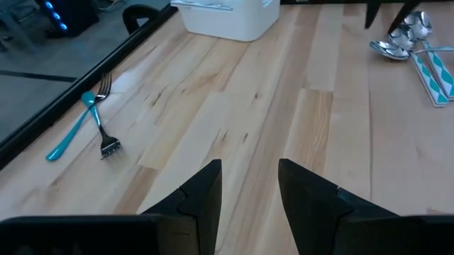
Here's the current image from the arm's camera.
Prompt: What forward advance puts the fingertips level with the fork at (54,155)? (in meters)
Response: 0.185

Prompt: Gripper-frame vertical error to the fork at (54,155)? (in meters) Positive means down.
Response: 0.085

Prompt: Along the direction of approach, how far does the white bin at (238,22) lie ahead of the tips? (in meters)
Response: 0.363

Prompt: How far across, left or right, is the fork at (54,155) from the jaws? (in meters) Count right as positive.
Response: -0.252

